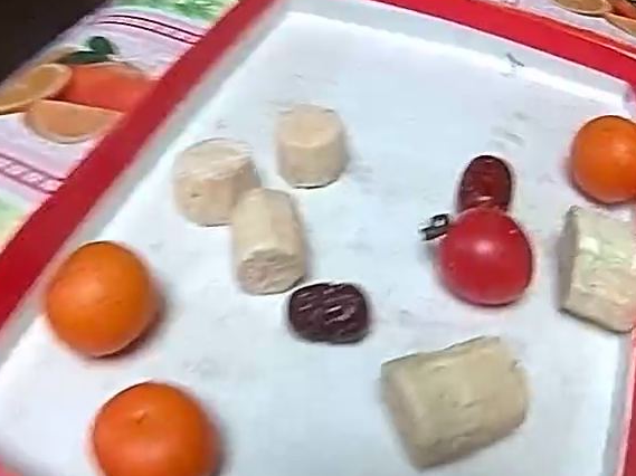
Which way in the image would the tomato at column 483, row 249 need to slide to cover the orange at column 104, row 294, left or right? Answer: Left
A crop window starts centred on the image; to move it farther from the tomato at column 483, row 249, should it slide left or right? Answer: Left
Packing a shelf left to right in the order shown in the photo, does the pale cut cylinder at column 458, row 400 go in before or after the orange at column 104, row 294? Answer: After
